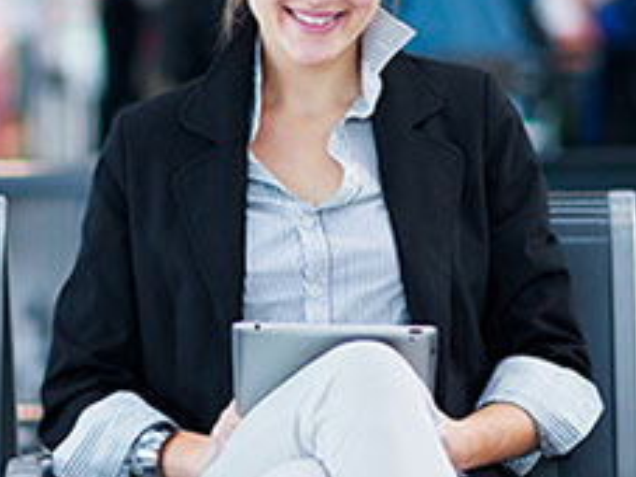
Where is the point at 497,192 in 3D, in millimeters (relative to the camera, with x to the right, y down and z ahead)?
(249, -65, 3764)

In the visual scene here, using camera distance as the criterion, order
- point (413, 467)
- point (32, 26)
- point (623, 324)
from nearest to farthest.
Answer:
point (413, 467) < point (623, 324) < point (32, 26)

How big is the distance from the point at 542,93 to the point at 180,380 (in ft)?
23.7

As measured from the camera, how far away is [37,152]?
1778cm

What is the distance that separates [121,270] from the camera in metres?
3.72

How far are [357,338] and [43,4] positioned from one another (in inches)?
562

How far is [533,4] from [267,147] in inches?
204

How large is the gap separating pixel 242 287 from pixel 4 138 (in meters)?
16.5

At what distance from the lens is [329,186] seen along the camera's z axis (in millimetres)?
3762

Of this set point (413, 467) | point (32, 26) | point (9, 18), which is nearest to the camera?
point (413, 467)

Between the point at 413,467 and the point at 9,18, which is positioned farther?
the point at 9,18

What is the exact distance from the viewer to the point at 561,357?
368 centimetres

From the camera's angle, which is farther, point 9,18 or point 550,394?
point 9,18

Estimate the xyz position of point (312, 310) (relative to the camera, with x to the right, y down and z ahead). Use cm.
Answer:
(-1, 10, 370)

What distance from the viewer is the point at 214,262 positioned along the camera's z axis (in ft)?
12.0

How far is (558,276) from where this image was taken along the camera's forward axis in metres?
3.71

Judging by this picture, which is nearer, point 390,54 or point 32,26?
point 390,54

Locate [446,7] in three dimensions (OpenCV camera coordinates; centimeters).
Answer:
(41, -74, 855)

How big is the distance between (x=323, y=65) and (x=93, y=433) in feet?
2.05

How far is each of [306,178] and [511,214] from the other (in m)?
0.29

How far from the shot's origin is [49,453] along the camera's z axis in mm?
3998

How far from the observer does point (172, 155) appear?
3.73 m

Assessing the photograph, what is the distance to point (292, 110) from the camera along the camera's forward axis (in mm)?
3820
